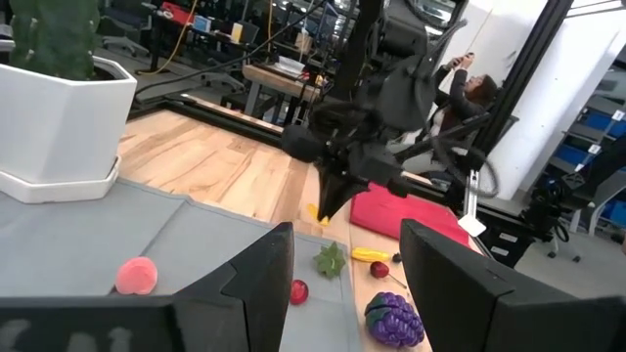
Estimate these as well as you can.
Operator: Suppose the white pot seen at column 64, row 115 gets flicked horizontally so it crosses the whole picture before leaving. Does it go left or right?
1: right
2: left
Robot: 1
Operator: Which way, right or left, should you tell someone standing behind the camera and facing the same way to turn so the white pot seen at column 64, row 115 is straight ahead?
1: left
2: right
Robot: 1
